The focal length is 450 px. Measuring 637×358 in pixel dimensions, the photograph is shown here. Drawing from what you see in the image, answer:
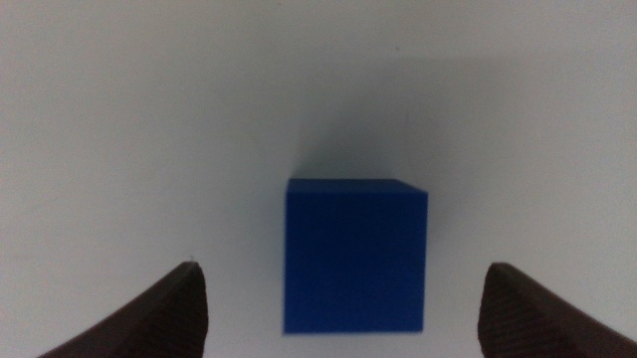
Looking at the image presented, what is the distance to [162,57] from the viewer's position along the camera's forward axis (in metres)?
0.190

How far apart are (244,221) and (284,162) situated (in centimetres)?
3.1

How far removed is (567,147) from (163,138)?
0.580 feet

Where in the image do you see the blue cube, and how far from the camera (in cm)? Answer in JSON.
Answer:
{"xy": [355, 255], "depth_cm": 15.0}

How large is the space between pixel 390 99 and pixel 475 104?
0.037 meters

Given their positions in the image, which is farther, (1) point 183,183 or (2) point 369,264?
(1) point 183,183

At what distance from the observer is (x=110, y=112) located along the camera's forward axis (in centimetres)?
19.1

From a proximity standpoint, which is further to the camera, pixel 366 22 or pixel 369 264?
pixel 366 22

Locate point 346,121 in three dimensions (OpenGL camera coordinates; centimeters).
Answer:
(1.5, 2.6, -19.5)

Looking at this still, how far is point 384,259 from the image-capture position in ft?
0.493

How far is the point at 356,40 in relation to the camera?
0.632 feet

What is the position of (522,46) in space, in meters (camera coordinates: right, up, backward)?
(0.091, 0.059, -0.196)

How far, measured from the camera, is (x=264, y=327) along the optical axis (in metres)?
0.201

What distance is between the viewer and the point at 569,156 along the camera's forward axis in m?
0.200

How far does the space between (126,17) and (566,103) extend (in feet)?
0.631

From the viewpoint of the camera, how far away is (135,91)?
190mm

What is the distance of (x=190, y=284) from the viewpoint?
10.7cm
